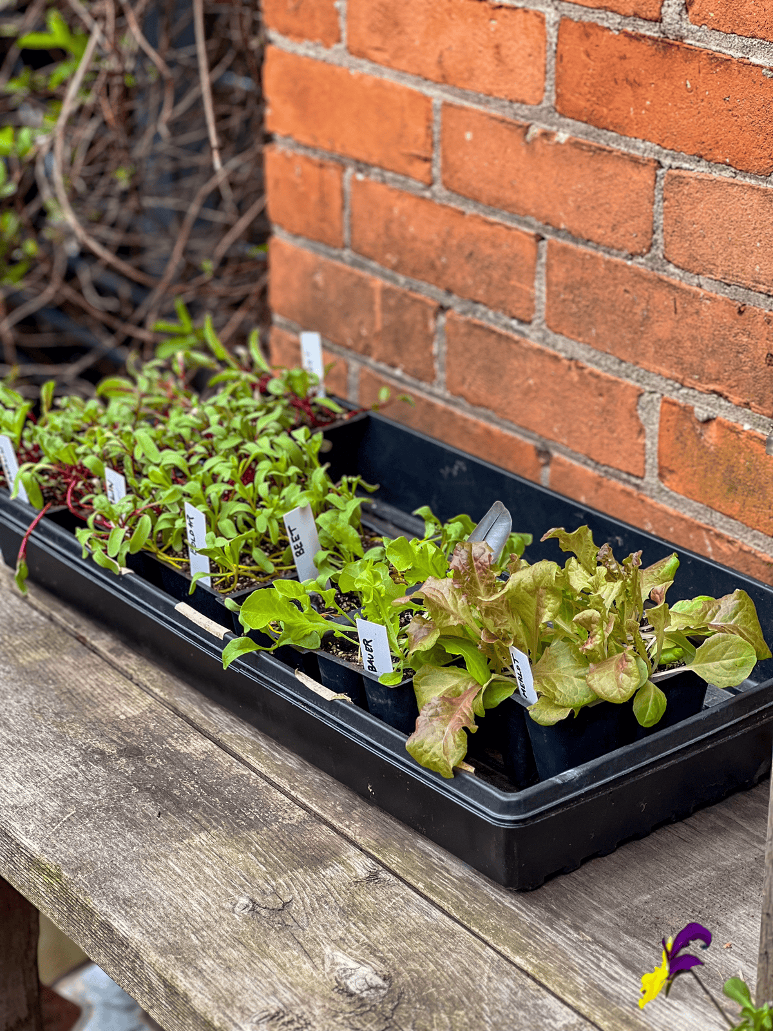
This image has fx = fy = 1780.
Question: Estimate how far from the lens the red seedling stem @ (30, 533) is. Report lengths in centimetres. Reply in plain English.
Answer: 140 cm from the camera.

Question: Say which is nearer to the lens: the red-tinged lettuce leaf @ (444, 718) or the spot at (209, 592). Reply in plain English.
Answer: The red-tinged lettuce leaf @ (444, 718) is nearer.

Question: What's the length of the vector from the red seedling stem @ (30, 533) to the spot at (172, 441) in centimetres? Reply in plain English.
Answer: Straight line: 14 cm.

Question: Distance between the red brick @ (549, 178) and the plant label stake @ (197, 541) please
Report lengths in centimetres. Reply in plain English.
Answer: It comes to 41 cm.

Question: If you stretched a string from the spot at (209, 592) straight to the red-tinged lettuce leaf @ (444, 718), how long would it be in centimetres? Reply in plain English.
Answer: Around 24 cm, point to point.

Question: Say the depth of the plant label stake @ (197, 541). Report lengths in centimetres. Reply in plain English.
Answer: 130 cm, roughly.

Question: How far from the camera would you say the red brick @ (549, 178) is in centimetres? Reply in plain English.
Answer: About 141 cm.

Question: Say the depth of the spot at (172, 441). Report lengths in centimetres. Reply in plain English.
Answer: It's about 144 cm away.

